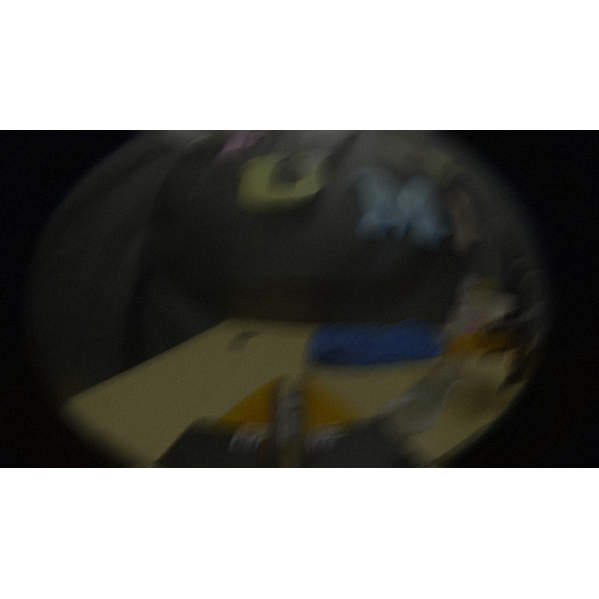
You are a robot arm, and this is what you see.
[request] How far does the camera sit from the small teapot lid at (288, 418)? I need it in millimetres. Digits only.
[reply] 80
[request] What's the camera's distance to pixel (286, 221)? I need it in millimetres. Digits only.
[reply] 553
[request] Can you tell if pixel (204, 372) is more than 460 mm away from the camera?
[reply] no
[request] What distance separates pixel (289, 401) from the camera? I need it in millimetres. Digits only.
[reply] 96
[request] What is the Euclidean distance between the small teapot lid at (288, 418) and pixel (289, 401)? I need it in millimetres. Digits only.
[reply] 16
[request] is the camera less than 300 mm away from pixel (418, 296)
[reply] no
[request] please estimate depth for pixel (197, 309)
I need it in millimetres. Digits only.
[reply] 626
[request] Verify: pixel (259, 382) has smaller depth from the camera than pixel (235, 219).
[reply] yes
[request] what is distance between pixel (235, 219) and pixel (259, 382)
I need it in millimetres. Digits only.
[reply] 592
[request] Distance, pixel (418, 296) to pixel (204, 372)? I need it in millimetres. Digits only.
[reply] 717
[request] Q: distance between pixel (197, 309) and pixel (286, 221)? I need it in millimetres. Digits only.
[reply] 522
